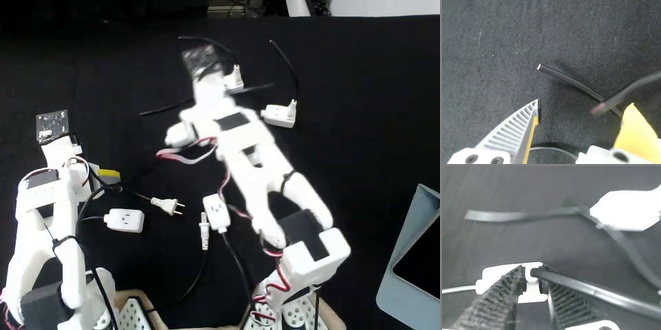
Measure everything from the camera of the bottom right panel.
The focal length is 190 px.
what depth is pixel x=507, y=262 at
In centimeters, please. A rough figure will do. 19 centimeters, roughly.
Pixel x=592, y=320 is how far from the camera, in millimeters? Depth: 86 millimeters.
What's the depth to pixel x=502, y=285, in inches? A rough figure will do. That's 4 inches.
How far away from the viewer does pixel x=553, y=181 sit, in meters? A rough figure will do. About 0.20 meters.
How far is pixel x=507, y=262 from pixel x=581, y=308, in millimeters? Roughly 113 millimeters.
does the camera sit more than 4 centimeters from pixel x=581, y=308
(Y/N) Y
